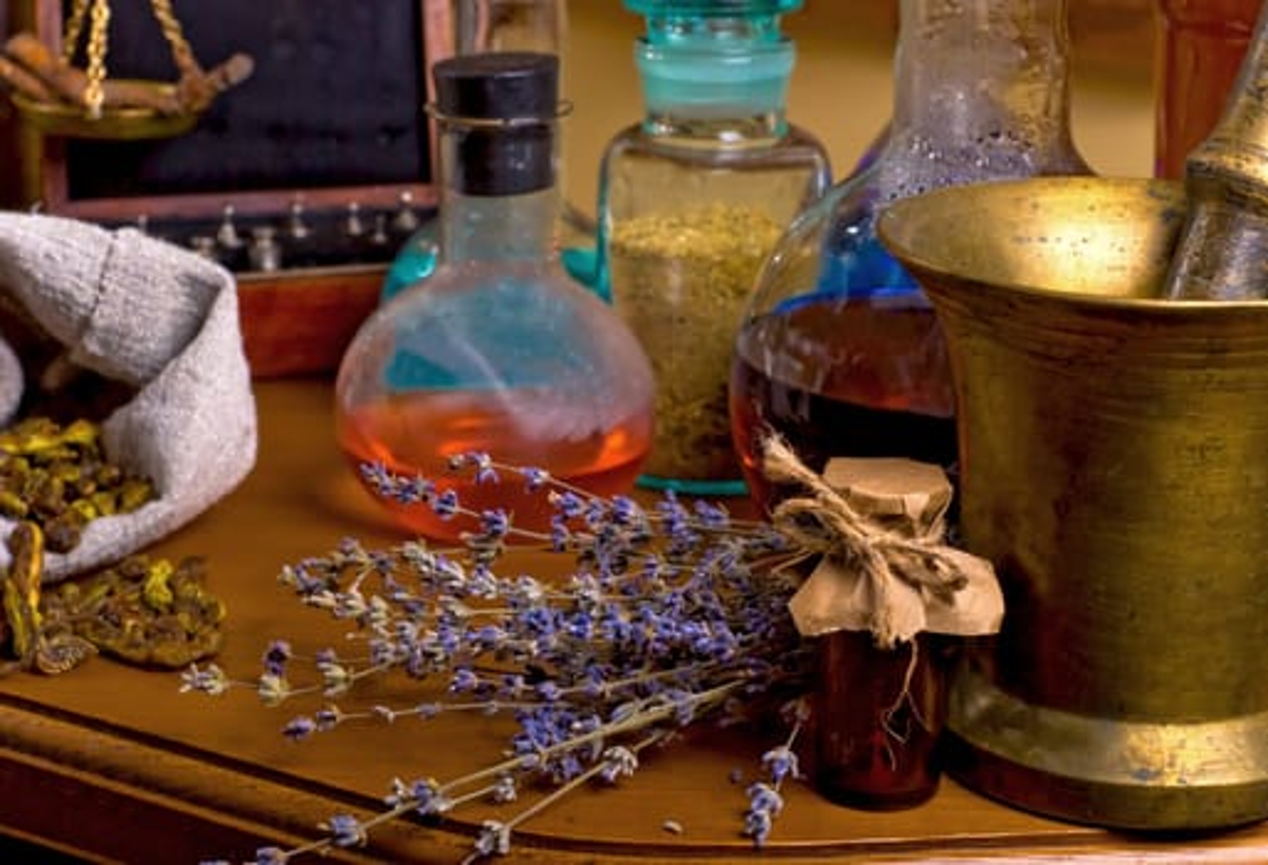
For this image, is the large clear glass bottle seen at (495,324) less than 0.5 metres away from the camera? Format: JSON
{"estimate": false}
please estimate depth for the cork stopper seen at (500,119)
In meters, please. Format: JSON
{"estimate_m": 0.916}
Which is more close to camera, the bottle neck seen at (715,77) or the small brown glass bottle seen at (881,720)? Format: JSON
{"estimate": "small brown glass bottle"}
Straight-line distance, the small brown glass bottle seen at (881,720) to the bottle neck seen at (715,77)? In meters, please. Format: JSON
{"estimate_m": 0.260}
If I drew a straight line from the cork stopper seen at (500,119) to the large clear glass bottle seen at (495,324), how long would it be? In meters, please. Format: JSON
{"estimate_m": 0.070}
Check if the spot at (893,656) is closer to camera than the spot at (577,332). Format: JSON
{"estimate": true}
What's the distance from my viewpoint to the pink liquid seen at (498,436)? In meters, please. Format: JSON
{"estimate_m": 0.950}
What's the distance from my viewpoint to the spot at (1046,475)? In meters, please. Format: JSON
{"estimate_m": 0.778}
